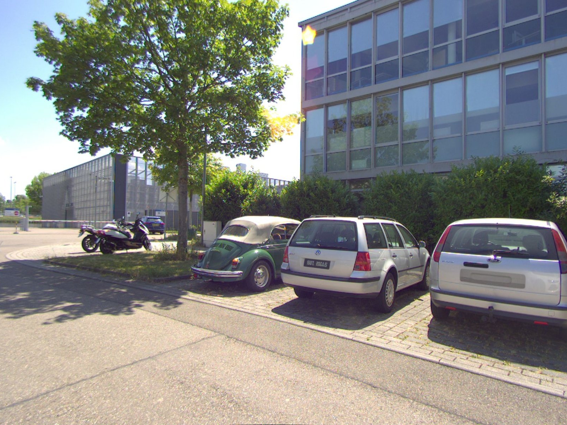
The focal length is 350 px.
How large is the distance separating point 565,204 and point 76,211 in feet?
184

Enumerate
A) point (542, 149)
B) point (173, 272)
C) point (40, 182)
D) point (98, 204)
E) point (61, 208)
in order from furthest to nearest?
point (40, 182) > point (61, 208) > point (98, 204) > point (542, 149) > point (173, 272)

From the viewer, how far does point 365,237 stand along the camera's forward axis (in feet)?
16.9

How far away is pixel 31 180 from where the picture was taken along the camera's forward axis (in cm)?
7239

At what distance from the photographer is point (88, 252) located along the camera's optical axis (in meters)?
10.7

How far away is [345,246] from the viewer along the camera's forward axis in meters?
5.08

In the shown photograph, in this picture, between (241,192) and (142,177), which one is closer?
(241,192)

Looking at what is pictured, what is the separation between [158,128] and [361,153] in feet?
31.7

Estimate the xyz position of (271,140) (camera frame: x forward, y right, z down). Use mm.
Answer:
(11406, -398, -2272)

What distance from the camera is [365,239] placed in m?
5.26

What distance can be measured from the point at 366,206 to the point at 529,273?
8.09 meters

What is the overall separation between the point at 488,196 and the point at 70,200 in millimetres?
56856

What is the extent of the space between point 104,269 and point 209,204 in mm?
7232

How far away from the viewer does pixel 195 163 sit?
21.8 meters

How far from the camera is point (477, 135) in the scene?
13354 millimetres

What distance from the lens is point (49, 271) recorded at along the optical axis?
8.25 meters

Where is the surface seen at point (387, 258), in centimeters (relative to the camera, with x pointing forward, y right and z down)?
(565, 167, 70)

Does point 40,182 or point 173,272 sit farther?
point 40,182

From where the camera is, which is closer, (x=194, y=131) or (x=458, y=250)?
(x=458, y=250)

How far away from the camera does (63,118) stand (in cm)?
980

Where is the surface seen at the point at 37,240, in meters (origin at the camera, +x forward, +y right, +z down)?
(17.16, -12.39, 1.35)

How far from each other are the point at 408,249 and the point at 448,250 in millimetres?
2141

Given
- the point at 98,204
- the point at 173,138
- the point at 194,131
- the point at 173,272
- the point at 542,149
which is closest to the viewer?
the point at 173,272
